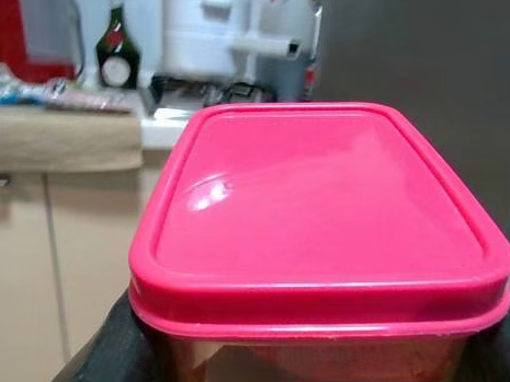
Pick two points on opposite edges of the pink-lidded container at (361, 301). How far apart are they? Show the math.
Real size ≈ 5.9 cm
Edge pixels: (131, 301), (509, 301)
Size in pixels = 509 − 131 = 378 px
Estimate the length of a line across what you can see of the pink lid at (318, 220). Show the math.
Real size ≈ 6.2 cm
Edge pixels: (141, 223), (490, 219)
Size in pixels = √((490 − 141)² + (223 − 219)²) = 349 px
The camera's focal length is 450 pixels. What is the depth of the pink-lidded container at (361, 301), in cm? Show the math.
Depth = focal length × real size ÷ size in pixels = 450 × 5.9 ÷ 378 = 7.0 cm
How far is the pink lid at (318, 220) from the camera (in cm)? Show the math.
Depth = focal length × real size ÷ size in pixels = 450 × 6.2 ÷ 349 = 8.0 cm
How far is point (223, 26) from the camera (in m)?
0.874
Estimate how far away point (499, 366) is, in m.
0.065
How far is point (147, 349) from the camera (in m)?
0.067
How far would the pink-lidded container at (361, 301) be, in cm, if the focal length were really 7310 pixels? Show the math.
Depth = focal length × real size ÷ size in pixels = 7310 × 5.9 ÷ 378 = 114.1 cm
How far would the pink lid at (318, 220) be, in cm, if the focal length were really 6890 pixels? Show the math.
Depth = focal length × real size ÷ size in pixels = 6890 × 6.2 ÷ 349 = 122.4 cm
